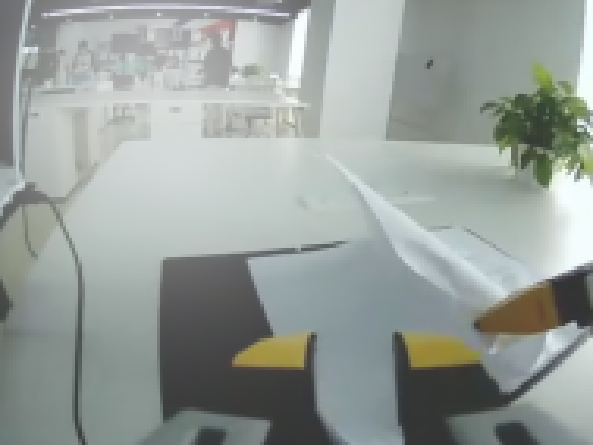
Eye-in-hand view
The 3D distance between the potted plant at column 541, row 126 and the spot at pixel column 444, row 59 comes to 9 feet.
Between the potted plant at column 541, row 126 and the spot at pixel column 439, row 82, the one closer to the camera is the potted plant at column 541, row 126.
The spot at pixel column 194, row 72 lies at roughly 14 feet from the camera.
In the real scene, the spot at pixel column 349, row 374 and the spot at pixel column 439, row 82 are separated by 11 feet, point to point.
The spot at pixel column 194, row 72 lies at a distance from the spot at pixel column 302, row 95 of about 7 feet.
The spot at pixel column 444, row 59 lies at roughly 10 feet from the camera.
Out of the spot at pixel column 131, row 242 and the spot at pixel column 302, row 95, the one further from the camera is the spot at pixel column 302, row 95.
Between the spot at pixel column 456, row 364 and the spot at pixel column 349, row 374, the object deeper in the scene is the spot at pixel column 349, row 374.
